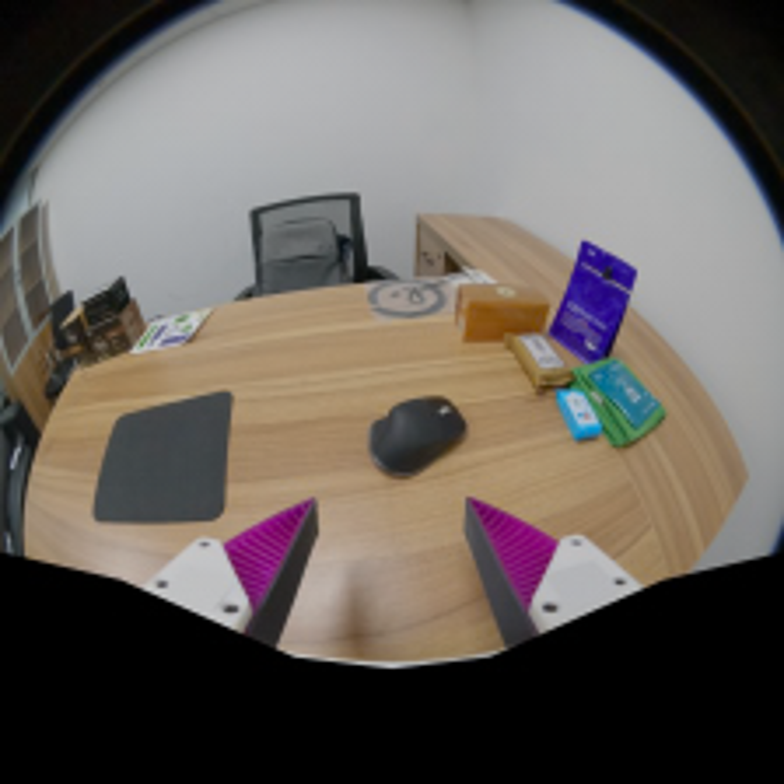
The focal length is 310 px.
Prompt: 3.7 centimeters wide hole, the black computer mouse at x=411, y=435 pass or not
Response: nope

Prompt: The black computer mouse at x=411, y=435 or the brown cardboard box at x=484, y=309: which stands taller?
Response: the brown cardboard box

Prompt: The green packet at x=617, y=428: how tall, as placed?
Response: roughly 2.7 centimeters

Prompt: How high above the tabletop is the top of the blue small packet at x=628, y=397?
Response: roughly 3.6 centimeters

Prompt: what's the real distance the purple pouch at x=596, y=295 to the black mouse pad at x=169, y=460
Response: roughly 70.0 centimeters

